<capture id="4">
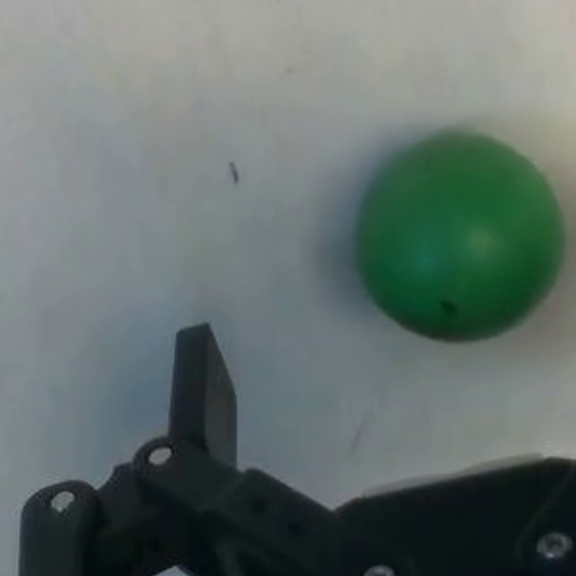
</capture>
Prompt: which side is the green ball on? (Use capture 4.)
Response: right

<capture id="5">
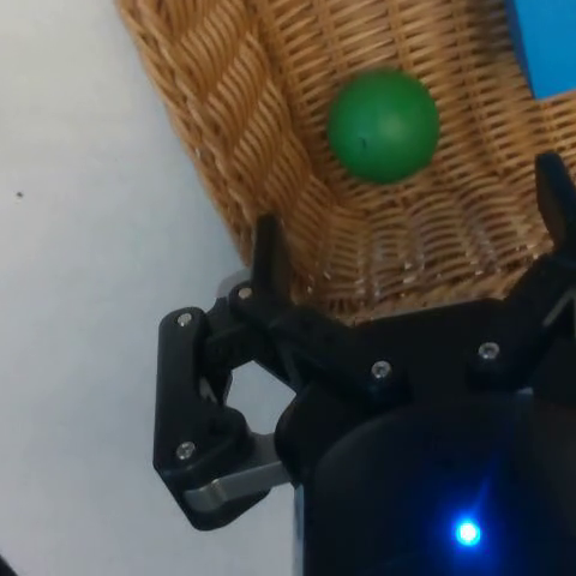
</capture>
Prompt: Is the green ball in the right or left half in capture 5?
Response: right

